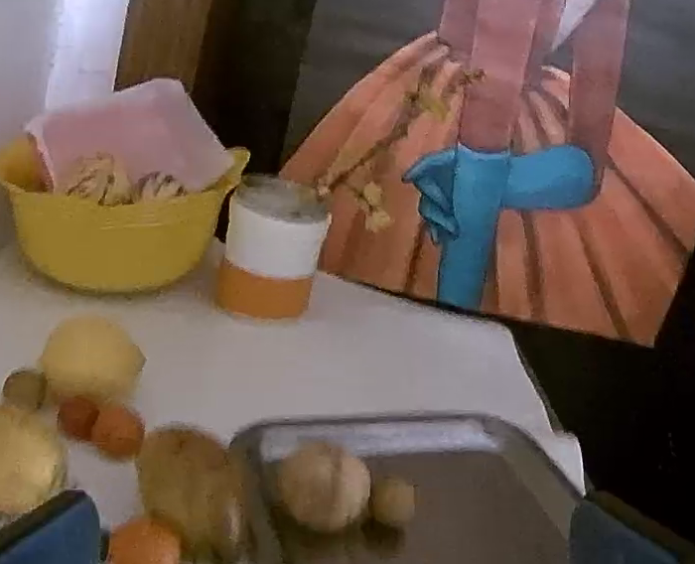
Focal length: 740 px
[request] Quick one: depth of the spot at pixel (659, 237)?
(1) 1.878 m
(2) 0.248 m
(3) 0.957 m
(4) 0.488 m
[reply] 3
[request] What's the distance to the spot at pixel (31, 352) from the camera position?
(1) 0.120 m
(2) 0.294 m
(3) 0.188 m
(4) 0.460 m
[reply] 4
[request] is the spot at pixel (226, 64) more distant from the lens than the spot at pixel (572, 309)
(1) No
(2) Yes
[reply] 1
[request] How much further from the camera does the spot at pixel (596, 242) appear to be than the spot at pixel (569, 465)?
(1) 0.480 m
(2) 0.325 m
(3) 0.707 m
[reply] 1
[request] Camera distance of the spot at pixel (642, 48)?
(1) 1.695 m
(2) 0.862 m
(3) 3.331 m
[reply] 2
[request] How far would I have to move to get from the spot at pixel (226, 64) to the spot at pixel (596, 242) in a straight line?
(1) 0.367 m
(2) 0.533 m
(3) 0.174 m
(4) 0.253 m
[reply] 2
